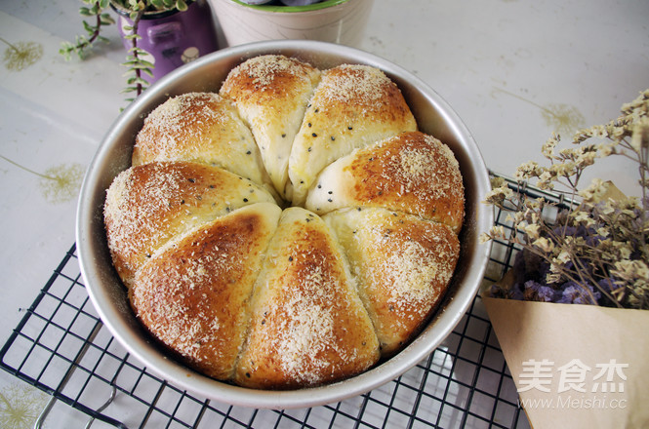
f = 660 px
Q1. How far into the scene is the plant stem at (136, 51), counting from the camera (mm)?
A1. About 426mm.

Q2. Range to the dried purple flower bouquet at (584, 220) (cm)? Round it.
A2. 31cm, roughly.

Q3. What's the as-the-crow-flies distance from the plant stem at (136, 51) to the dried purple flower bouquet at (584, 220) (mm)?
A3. Estimated: 291mm.

